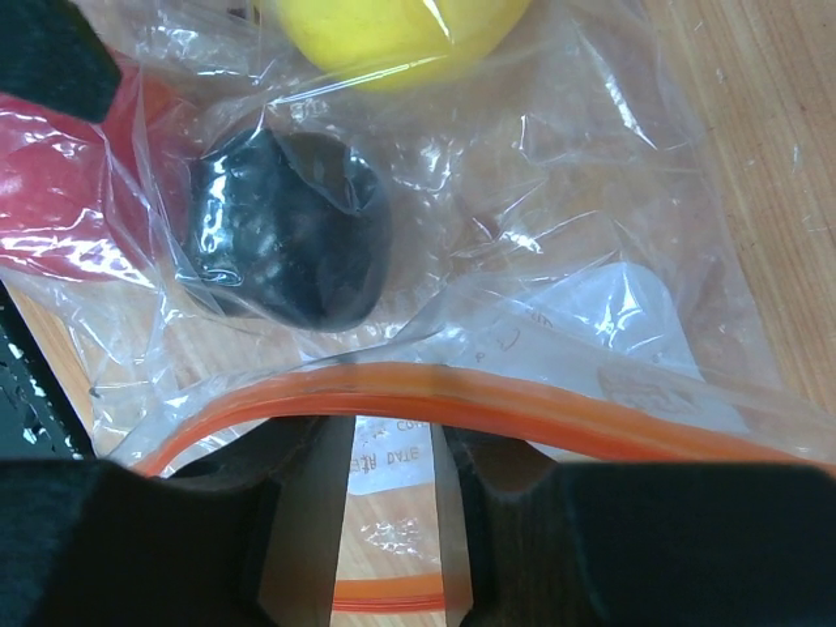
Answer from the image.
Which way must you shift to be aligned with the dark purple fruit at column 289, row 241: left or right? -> Left
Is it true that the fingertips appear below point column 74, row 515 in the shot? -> No
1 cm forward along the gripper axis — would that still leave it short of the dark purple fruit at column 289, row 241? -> Yes
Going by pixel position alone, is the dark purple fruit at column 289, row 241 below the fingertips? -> No
